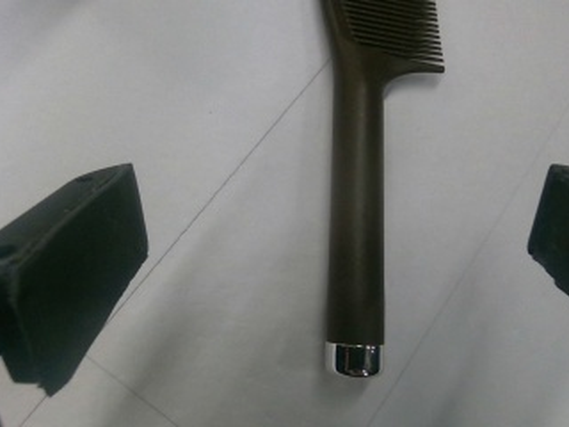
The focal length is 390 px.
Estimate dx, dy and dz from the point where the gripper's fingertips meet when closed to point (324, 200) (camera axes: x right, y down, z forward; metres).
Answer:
(0.003, 0.000, 0.039)

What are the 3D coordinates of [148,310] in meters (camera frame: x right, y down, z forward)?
(-0.047, 0.033, 0.136)

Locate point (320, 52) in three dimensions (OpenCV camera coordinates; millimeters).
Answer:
(15, -65, 155)

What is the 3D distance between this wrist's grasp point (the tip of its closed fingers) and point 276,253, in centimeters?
4.3

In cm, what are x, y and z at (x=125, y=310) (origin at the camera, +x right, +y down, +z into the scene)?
(-5.4, 3.3, 13.6)

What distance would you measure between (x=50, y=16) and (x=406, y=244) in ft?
0.522

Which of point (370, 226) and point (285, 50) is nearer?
point (370, 226)

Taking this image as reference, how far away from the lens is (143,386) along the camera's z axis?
132 millimetres

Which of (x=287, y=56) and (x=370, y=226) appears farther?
(x=287, y=56)

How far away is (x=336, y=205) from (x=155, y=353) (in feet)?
0.264

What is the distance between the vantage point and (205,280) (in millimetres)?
139

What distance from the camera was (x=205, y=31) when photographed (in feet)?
0.503

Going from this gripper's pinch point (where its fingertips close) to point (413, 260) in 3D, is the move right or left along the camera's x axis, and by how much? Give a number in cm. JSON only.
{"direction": "right", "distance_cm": 3.6}

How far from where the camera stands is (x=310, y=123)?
0.493 ft

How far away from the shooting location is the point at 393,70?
148 millimetres

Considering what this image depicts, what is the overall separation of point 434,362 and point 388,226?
5.3 centimetres

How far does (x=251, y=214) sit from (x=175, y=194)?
0.093ft

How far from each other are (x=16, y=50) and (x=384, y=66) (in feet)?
0.448

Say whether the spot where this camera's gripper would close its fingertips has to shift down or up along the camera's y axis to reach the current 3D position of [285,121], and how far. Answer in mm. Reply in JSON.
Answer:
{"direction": "up", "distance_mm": 31}

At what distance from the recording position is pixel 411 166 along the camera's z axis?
0.491 ft

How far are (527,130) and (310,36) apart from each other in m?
0.099

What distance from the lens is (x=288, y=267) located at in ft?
0.463

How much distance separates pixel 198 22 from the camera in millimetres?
154

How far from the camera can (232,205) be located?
144mm
